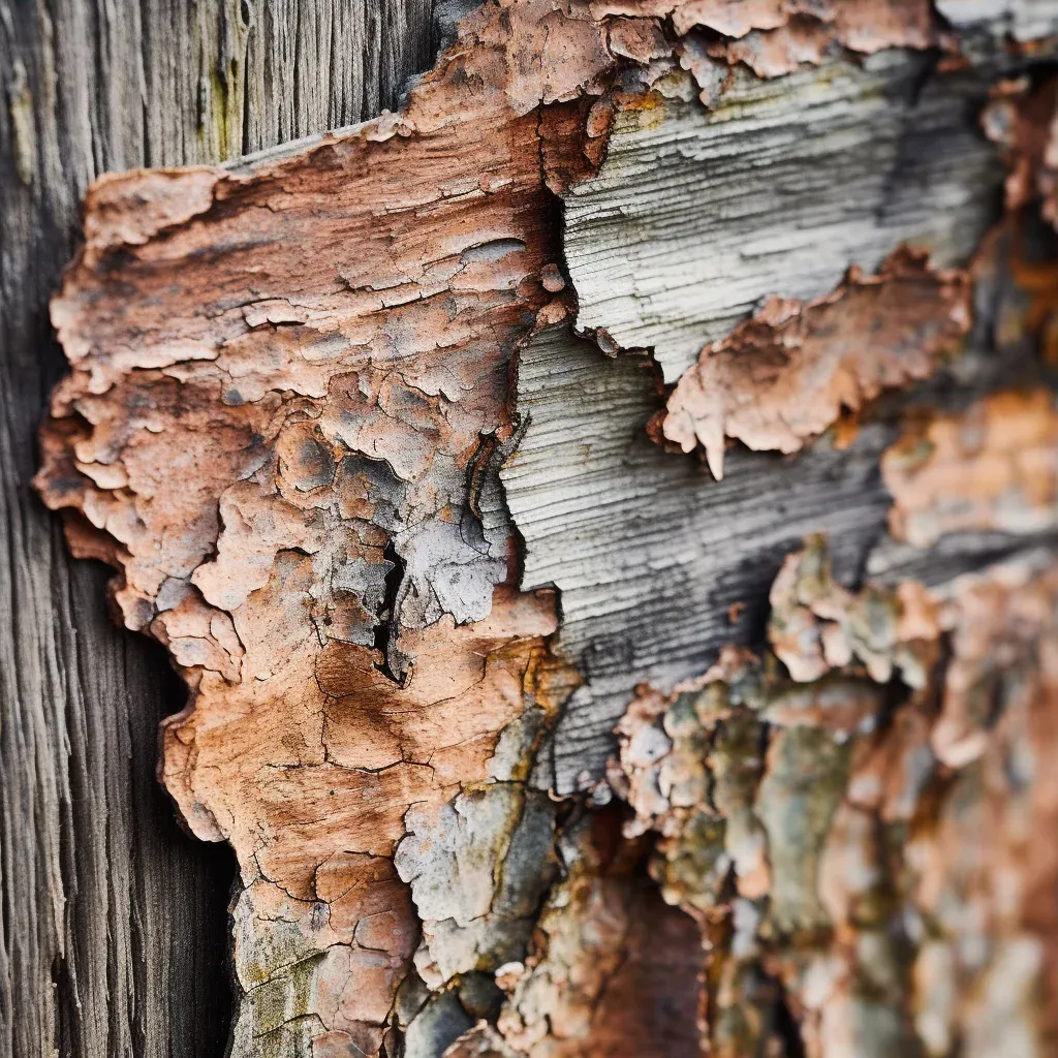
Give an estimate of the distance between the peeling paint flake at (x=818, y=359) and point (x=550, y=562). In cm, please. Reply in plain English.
That's roughly 4.3 centimeters.

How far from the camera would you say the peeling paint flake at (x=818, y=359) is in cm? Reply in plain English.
The depth is 18.5 centimeters.

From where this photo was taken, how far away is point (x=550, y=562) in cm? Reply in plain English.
It's roughly 19.2 centimeters from the lens.

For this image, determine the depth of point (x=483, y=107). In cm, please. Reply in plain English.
18.1 centimeters.

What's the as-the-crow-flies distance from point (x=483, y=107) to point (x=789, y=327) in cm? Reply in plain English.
4.7 centimeters

